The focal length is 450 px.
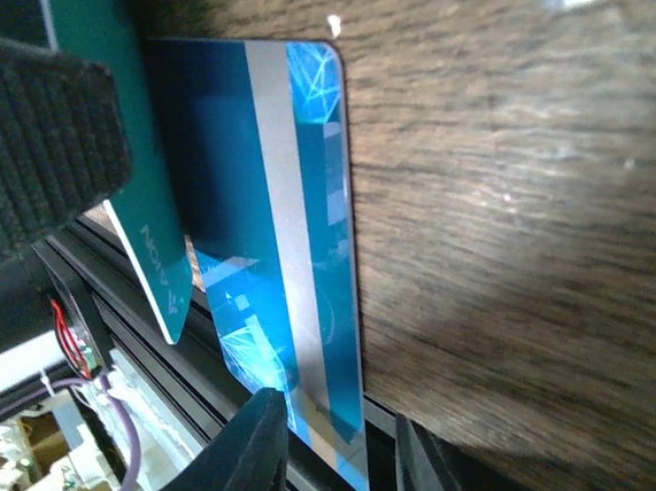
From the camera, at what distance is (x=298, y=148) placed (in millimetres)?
61

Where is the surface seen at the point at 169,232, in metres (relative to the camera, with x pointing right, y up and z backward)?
(-0.031, 0.003, -0.089)

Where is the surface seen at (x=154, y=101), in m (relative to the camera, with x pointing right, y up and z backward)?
(-0.033, 0.028, -0.087)

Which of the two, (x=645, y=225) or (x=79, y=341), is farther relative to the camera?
(x=79, y=341)

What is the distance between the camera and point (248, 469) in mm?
70

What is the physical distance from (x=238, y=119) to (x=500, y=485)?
6.3 cm

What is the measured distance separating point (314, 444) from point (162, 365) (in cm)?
11.7

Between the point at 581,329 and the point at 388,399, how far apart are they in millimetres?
38

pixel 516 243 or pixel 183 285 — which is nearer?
pixel 516 243

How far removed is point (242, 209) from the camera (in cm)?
7.9

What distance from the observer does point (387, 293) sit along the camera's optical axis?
0.060 metres

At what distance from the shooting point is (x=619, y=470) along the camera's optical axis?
4.4 cm

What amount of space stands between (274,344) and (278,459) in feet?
0.073

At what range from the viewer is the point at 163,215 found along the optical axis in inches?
3.40

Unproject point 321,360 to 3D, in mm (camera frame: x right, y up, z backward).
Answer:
(-1, -21, -80)

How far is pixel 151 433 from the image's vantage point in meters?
0.299

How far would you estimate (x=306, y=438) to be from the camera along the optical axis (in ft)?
0.330

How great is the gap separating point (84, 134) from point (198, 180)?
0.109 ft

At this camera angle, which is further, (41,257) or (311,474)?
(41,257)

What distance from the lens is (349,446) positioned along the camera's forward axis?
8.6 cm

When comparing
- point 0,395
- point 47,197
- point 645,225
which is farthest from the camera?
point 0,395

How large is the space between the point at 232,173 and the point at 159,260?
21 mm

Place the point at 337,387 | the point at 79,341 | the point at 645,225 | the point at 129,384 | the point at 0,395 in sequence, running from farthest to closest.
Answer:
the point at 0,395, the point at 79,341, the point at 129,384, the point at 337,387, the point at 645,225
